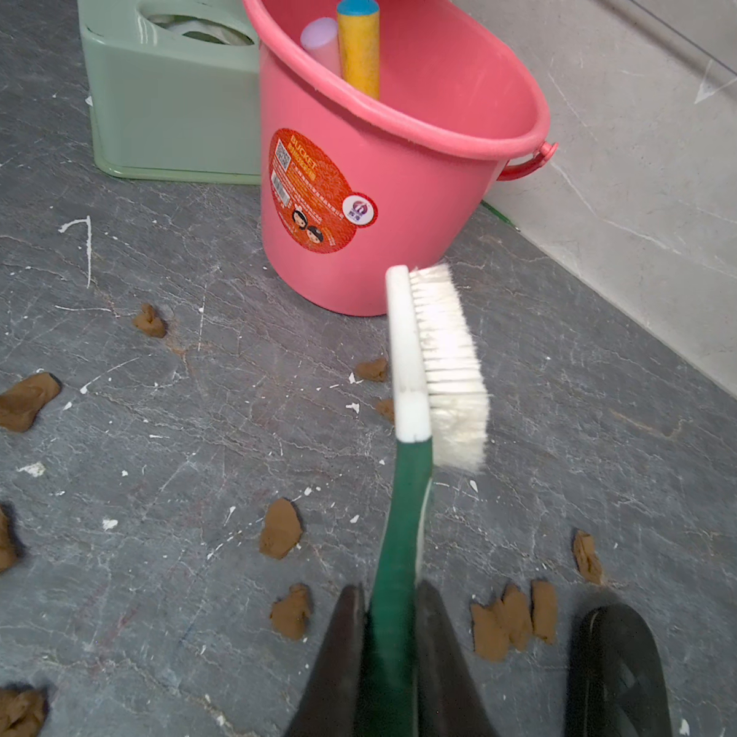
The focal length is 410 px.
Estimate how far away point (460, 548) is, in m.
0.300
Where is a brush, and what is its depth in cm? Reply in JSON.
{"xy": [440, 395], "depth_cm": 12.1}
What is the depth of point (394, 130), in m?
0.213
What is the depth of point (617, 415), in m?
0.434
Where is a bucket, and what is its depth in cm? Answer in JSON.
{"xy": [379, 175], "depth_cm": 24.7}
